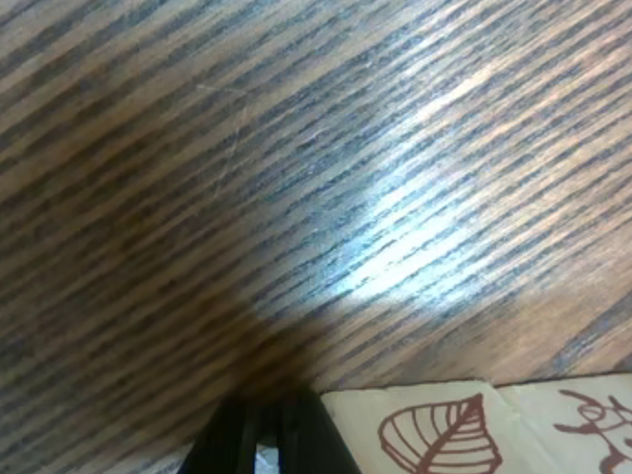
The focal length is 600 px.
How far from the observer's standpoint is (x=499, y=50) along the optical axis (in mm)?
86

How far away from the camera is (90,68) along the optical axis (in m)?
0.075

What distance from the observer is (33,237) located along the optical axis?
80mm

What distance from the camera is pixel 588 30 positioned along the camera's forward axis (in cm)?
8.8

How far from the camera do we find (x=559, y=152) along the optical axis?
0.094 metres

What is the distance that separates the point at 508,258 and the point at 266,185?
0.041 m

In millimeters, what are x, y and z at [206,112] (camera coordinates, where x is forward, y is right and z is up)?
(80, -15, 17)

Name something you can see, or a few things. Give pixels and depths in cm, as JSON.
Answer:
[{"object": "ladybug", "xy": [623, 440], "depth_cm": 9.3}, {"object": "leaf", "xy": [420, 447], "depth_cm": 8.7}]

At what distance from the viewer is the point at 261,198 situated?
8.6 centimetres

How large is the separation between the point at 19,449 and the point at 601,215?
9.9 cm

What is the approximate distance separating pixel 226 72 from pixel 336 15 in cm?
1.7

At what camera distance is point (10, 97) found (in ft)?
0.243

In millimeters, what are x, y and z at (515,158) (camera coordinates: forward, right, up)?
(92, 30, 12)

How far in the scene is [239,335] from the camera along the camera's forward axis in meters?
0.092

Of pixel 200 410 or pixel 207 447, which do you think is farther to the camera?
pixel 200 410

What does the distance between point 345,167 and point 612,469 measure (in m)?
0.056

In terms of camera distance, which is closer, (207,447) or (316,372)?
(207,447)
